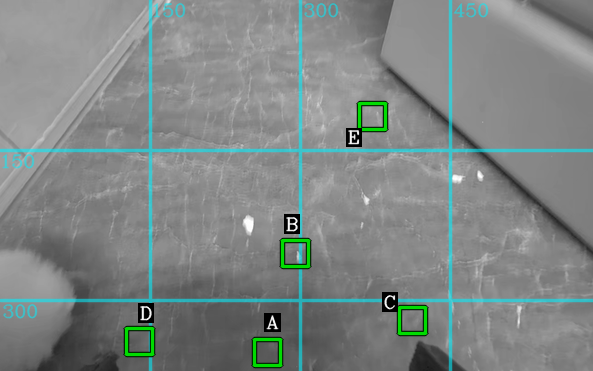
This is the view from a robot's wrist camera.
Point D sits 13.9 cm from the camera.
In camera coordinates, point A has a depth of 13.9 cm.
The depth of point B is 16.7 cm.
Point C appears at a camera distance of 15.0 cm.
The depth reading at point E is 22.4 cm.
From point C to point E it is 12.9 cm.
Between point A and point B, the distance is 4.9 cm.
